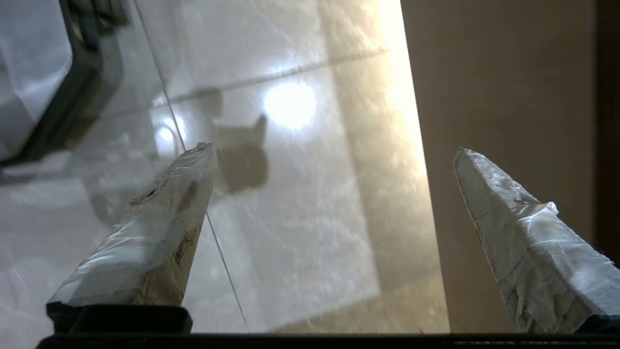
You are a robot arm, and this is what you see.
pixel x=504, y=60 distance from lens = 12.1 inches.
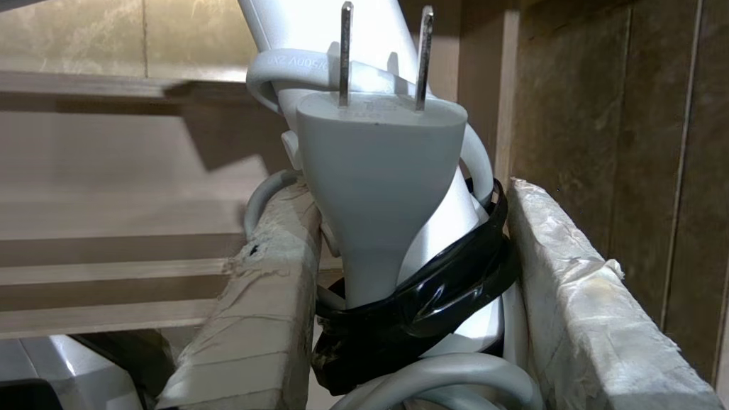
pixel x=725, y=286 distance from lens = 14.2 inches.
